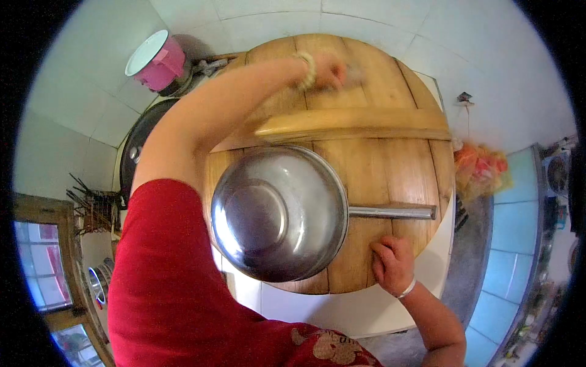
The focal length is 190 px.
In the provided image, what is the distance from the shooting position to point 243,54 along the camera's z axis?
375 millimetres

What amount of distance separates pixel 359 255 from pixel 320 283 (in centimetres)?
8.9

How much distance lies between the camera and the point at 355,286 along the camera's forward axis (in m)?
0.314

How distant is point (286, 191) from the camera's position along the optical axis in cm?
21.5

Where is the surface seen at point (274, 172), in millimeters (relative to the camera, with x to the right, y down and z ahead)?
(-29, -21, 225)

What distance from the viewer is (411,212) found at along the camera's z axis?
0.945 feet

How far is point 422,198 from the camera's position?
0.324 meters

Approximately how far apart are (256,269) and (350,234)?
0.178 m

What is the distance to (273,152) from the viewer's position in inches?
11.17

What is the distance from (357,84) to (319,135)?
0.157m

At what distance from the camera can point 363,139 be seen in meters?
0.334

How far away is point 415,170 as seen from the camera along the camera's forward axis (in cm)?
32.8

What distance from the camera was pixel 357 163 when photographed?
0.332m

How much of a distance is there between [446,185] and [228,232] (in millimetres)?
438

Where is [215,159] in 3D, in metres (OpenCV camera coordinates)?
(-0.163, -0.059, 0.338)

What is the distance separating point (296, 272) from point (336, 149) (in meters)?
0.221

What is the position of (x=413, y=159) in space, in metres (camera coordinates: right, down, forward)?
(0.237, -0.063, 0.330)

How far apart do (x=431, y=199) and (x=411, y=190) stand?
6.1 centimetres
